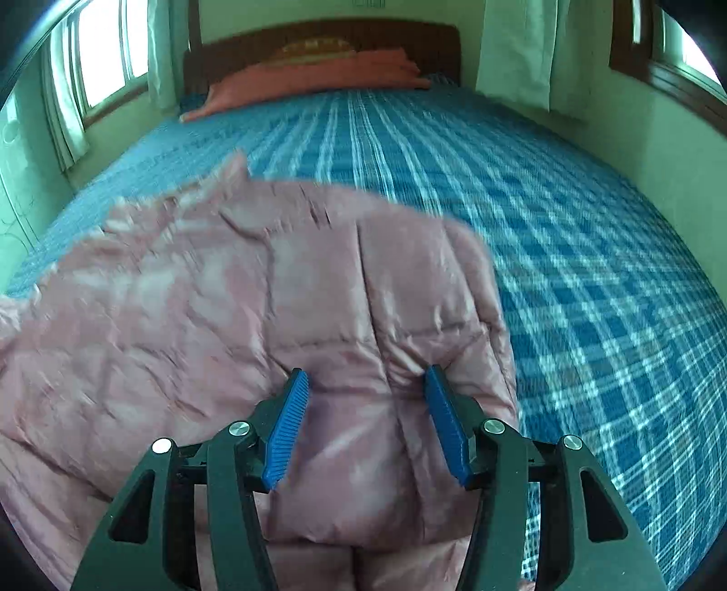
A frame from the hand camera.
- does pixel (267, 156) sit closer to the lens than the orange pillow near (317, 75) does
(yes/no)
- Yes
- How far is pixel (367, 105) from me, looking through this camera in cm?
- 57.4 centimetres
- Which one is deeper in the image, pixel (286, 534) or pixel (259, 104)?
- Pixel (259, 104)
